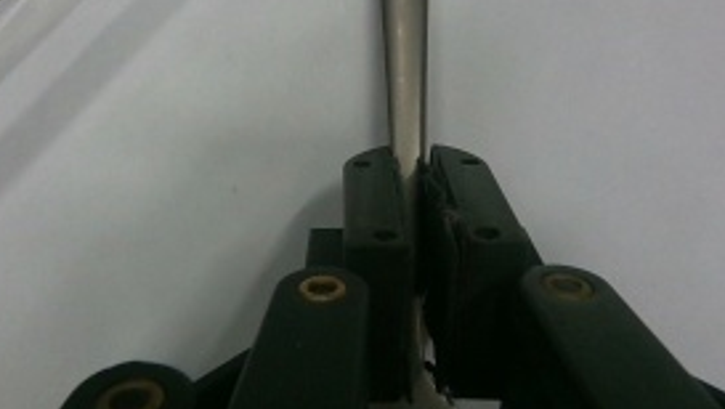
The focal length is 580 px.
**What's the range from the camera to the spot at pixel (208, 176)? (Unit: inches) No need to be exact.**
Somewhere near 5 inches.

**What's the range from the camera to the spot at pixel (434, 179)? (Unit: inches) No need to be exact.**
Somewhere near 4 inches.

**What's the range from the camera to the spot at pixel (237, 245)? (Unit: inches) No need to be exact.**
Somewhere near 4 inches.

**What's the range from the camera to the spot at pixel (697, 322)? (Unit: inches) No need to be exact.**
Somewhere near 4 inches.

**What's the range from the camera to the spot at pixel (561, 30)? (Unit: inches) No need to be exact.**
Somewhere near 5 inches.

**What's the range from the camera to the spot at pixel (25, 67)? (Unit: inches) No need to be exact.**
Somewhere near 5 inches.

